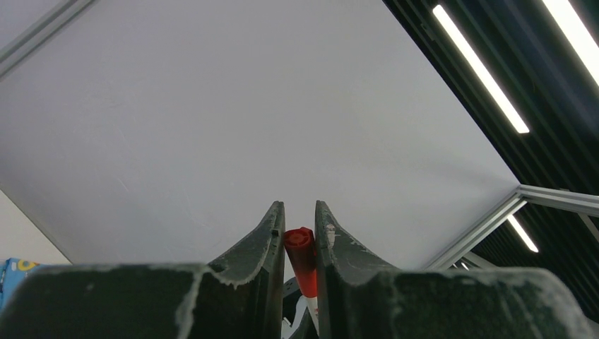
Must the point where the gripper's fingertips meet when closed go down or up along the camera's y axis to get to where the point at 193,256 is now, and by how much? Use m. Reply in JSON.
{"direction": "down", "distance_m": 0.191}

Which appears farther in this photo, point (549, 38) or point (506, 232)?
point (506, 232)

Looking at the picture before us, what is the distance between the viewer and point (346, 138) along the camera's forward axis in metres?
0.754

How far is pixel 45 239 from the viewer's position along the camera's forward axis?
25.24 inches

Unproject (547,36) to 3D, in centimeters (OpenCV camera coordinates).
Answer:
(139.6, -77.0, 173.3)

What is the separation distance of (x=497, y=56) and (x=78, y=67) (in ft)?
7.937

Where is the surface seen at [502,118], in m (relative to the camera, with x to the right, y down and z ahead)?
(1.626, -0.429, 2.484)

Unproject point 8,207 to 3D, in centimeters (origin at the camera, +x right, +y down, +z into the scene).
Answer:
(-60.7, 7.7, 62.0)

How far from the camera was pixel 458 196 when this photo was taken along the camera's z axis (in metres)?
0.783

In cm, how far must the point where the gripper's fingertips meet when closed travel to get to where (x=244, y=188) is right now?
61.4

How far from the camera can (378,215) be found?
30.41 inches

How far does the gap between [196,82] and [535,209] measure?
3.481 metres

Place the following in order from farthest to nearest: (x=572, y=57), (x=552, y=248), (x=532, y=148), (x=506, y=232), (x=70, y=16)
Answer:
(x=506, y=232), (x=552, y=248), (x=532, y=148), (x=572, y=57), (x=70, y=16)

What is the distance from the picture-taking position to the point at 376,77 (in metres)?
0.750

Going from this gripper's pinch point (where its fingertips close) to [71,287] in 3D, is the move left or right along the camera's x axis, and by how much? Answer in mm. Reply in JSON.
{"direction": "left", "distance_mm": 23}

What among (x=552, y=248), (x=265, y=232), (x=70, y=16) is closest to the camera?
(x=265, y=232)

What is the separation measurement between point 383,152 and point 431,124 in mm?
142

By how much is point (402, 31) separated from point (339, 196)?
0.436 metres

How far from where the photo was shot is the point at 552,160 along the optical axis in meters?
2.319

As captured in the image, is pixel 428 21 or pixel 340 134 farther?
pixel 428 21

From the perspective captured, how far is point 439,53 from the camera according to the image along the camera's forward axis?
259.3cm

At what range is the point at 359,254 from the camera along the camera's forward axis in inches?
3.32

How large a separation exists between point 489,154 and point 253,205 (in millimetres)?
615

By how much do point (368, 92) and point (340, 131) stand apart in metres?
0.116

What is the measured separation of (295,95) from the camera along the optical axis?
2.426ft

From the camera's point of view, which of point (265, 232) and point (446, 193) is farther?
point (446, 193)

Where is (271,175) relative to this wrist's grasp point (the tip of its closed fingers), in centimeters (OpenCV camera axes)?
(-7.8, -0.7, 59.8)
